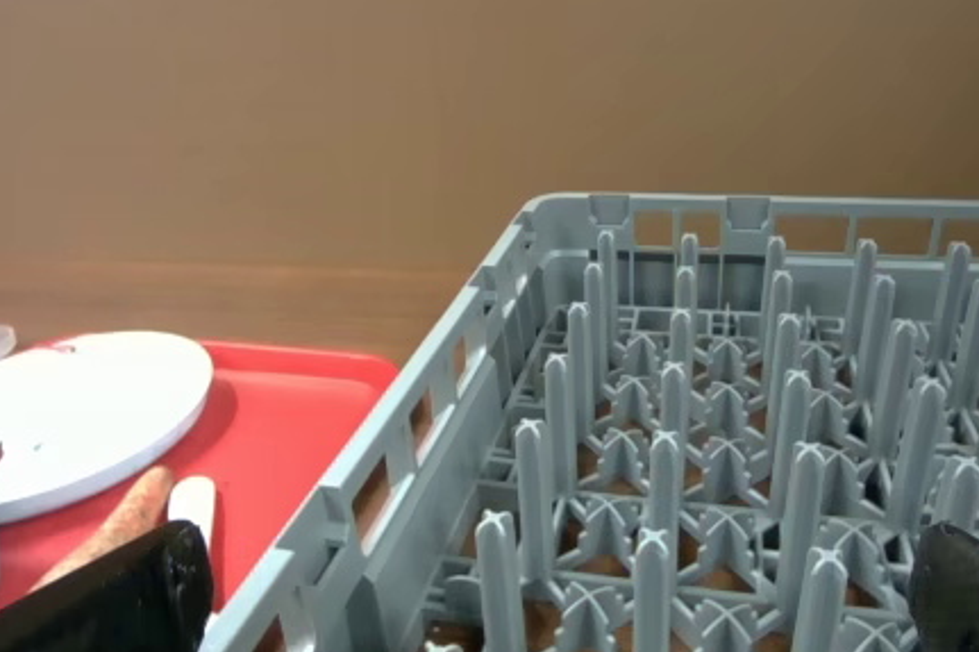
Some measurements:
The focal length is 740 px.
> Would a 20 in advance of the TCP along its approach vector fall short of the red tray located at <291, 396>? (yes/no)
No
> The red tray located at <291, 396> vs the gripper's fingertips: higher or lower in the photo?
The red tray located at <291, 396> is higher in the photo.
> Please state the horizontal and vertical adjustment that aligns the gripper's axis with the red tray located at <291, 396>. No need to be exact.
The gripper should go 18 cm to the left and 19 cm down.
